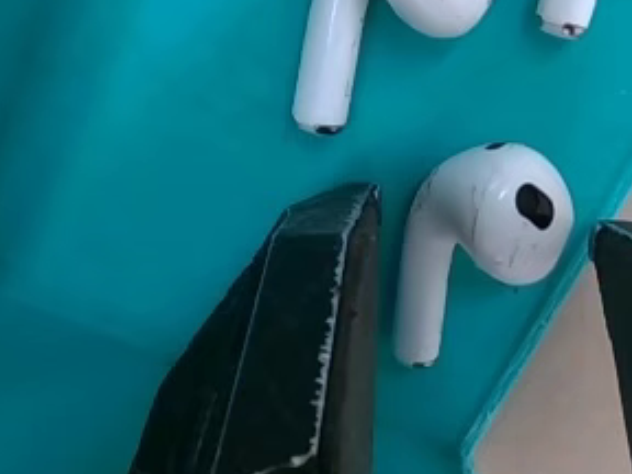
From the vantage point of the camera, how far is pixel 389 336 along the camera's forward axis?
0.365 feet

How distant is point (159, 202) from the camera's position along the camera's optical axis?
103mm

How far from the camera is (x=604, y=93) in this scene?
0.326 feet

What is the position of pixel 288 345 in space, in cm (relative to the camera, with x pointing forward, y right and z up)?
(6.7, -0.2, -0.8)

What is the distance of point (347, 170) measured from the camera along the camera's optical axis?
10.3 centimetres

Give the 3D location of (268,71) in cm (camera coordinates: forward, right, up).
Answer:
(9.9, -0.5, 1.9)

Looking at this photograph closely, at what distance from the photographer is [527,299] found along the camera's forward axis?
108 mm

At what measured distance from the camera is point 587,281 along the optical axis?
10.7 centimetres

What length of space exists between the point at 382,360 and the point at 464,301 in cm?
1.3

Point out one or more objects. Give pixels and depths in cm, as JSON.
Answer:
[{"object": "flat tray", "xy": [132, 192], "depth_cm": 10.3}]

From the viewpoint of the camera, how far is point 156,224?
0.10 meters

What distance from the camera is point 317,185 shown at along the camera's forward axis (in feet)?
0.34

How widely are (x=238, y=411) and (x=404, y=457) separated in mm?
49

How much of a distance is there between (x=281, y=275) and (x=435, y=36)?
31 mm

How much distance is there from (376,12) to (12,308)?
2.06 inches
